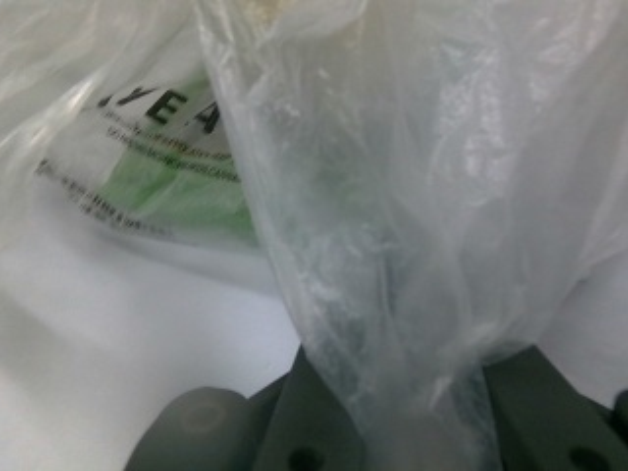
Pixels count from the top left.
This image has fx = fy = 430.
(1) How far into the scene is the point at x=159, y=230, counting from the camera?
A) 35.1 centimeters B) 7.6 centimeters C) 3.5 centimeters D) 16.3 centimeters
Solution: D
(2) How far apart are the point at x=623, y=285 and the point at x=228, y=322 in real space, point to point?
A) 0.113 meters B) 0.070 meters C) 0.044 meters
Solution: A
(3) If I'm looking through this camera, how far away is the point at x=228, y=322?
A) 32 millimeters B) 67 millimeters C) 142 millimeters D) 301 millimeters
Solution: C
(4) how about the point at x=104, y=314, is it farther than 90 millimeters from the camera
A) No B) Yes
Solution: B
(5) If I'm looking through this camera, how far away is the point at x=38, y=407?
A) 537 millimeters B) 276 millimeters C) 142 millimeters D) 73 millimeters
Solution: C
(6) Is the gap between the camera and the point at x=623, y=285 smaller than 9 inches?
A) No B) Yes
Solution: B
